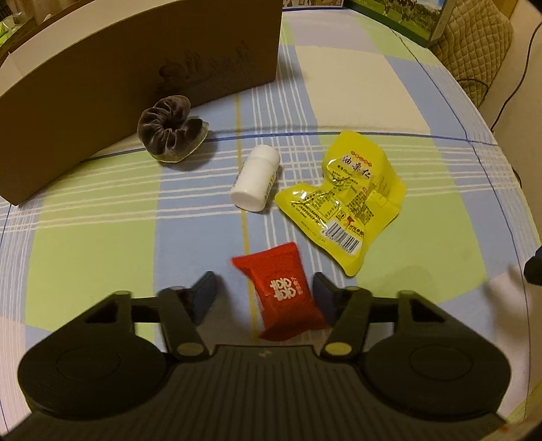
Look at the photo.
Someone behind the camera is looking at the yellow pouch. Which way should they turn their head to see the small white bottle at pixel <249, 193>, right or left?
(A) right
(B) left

B

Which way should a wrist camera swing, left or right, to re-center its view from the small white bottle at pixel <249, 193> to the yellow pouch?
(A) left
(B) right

B

